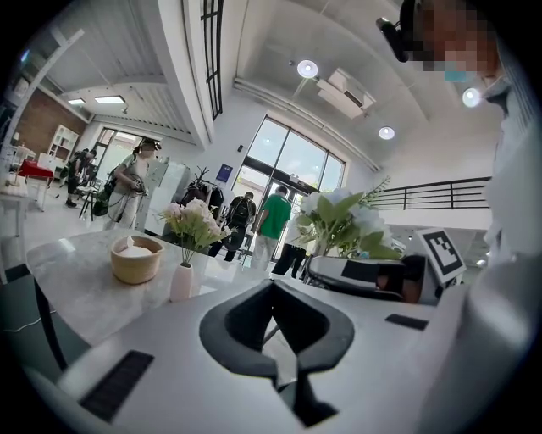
(1) Pick the nearer of pixel 174,208 and pixel 247,162. Answer in JSON.
Solution: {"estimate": "pixel 174,208"}
(2) Pick the nearer of pixel 240,168 and pixel 203,193. Answer in JSON.
Solution: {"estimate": "pixel 203,193"}
(3) What distance separates pixel 278,145 from the camera in metres? Answer in JSON.
Solution: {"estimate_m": 3.95}
(4) If you measured straight from pixel 203,193 to pixel 268,115 with a ruler, what would you get in metres? Answer in JSON.
Solution: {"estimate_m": 3.55}
(5) i need the depth for pixel 268,115
(in metres) Answer in JSON.
Solution: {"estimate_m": 3.80}
(6) Work out how far pixel 174,208 is from pixel 278,145. (in metres) Answer in JSON.
Solution: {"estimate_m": 4.36}
(7) Please estimate how far pixel 247,162 lies from pixel 240,168. (in metres) Answer in JSON.
Solution: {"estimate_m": 0.41}
